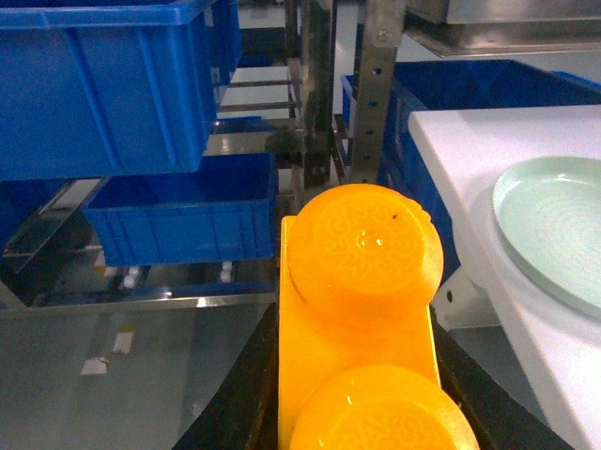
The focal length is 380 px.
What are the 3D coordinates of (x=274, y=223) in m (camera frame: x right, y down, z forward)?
(-0.080, -0.024, 0.905)

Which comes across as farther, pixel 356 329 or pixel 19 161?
pixel 19 161

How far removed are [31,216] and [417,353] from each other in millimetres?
1387

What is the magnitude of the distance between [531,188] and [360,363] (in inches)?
14.13

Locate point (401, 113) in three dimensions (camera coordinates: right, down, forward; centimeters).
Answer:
(16.9, -21.8, 68.5)

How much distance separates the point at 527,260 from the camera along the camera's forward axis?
0.919 feet

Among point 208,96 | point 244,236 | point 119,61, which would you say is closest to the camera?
point 119,61

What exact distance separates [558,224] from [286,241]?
335mm

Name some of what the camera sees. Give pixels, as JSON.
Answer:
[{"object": "concrete floor", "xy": [123, 376]}]

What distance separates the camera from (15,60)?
353 millimetres

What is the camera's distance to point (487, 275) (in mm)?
307

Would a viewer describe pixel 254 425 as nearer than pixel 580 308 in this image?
Yes

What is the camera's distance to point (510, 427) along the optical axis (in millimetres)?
62

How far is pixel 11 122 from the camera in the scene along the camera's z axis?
1.279 ft

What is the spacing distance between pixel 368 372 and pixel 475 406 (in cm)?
2.0

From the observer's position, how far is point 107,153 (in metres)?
0.414

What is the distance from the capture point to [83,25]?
33.4 centimetres

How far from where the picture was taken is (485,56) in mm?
417
